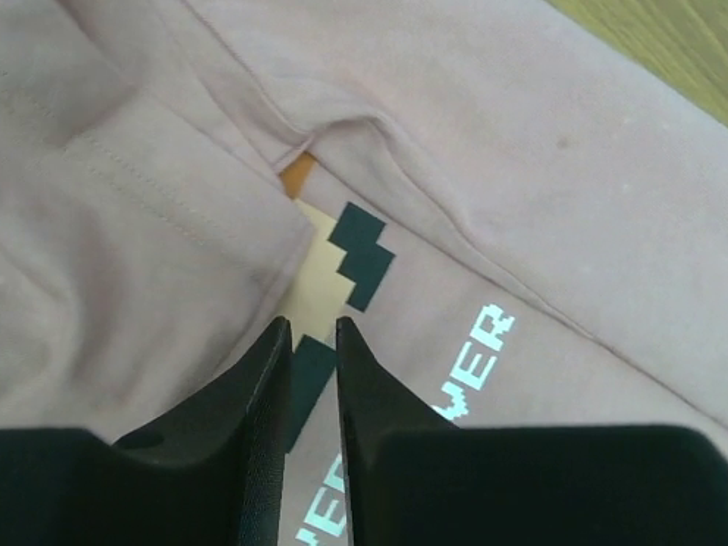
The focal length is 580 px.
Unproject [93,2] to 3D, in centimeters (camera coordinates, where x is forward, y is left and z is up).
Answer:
(13.2, 6.5, 6.5)

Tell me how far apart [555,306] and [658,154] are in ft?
0.203

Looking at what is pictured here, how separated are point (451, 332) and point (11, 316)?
0.407 feet

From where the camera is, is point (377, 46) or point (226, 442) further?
point (377, 46)

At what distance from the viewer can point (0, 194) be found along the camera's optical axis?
0.432 feet

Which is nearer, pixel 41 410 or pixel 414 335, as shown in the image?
pixel 41 410

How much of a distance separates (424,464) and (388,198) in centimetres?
13.8

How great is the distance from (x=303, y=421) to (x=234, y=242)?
0.195 ft

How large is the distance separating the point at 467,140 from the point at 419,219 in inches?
1.18

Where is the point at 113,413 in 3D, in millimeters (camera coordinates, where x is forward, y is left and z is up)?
(144, 64, -36)

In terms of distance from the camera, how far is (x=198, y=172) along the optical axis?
148mm

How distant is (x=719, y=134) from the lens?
0.199 meters

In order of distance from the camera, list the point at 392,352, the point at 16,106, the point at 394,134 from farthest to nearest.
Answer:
the point at 392,352, the point at 394,134, the point at 16,106

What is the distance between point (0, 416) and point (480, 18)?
16.9 cm

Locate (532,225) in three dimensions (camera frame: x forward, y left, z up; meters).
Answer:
(0.187, -0.054, 0.015)

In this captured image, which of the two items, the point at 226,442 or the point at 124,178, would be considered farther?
the point at 124,178

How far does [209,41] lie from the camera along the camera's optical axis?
0.474ft

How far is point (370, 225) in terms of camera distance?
0.175 meters

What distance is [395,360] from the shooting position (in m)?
0.180

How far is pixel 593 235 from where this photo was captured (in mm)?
194

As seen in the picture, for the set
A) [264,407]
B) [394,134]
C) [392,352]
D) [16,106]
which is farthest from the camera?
[392,352]

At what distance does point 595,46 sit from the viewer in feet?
0.591

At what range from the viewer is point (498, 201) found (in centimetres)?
18.3
